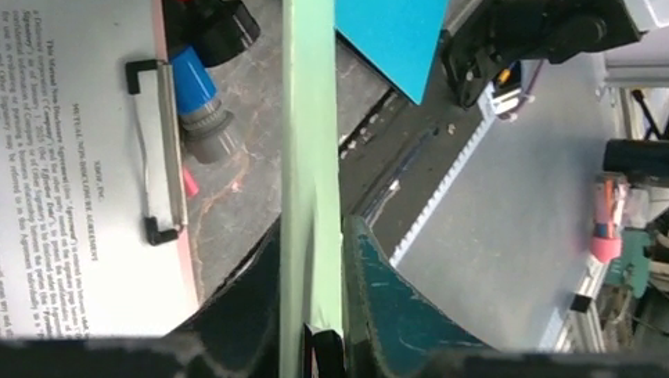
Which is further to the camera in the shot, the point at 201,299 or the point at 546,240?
the point at 546,240

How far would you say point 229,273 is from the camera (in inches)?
15.47

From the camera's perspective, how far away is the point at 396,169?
0.518m

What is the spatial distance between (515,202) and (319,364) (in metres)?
0.647

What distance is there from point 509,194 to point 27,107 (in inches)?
21.88

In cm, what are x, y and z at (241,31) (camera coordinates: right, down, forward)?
(-5.2, -8.9, 33.0)

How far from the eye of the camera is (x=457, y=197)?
1.984ft

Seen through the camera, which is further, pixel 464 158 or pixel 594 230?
pixel 594 230

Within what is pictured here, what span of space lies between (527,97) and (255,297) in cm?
65.8

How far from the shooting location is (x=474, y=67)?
22.82 inches

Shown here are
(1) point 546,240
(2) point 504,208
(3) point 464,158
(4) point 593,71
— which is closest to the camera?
(3) point 464,158

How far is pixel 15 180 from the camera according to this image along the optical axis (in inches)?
9.99

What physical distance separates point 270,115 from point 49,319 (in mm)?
190

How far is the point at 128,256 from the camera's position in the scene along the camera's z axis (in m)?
0.306

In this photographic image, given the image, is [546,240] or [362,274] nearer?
[362,274]

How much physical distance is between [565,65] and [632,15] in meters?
0.288

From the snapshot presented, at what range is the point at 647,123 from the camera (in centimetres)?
105.6

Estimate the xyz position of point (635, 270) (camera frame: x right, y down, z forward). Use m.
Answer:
(1.580, 0.427, 3.179)

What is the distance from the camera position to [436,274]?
23.16 inches

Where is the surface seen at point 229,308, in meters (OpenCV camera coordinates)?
(-0.015, 0.017, 0.088)

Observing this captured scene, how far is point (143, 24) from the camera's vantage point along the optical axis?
0.287 meters

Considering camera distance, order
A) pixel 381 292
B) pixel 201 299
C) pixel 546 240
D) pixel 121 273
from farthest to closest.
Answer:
1. pixel 546 240
2. pixel 201 299
3. pixel 121 273
4. pixel 381 292

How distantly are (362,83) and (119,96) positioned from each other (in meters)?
0.228
